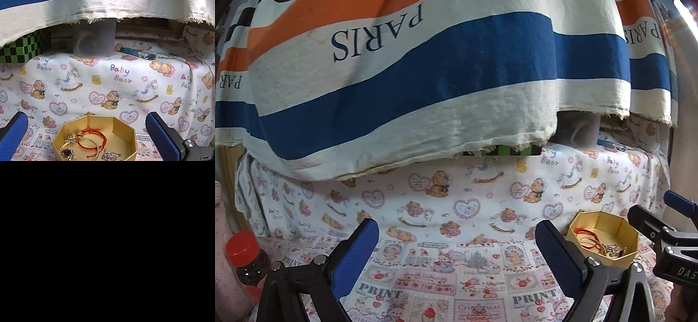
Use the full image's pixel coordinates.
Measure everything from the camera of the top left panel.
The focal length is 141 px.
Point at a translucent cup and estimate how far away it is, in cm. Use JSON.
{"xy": [94, 41], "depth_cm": 23.3}
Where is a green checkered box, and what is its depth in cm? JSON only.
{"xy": [18, 52], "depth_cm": 20.8}
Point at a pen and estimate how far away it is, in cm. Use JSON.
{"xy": [137, 52], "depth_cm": 24.8}
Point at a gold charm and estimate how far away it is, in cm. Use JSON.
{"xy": [72, 137], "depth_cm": 23.2}
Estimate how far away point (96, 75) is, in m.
0.227
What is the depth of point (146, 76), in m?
0.213
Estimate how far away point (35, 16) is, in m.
0.197
